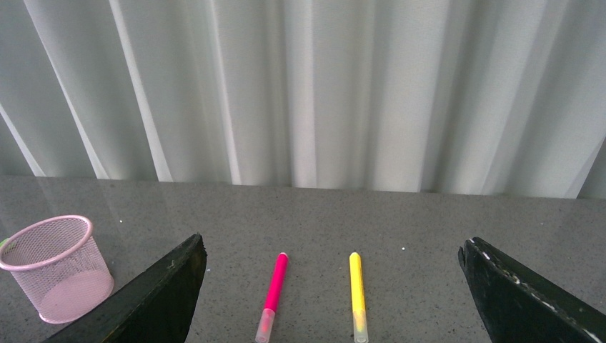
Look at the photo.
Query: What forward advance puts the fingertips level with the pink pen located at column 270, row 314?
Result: approx. 0.170 m
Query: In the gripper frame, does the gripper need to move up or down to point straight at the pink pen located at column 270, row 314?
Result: down
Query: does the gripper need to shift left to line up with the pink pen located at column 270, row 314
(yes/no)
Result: yes
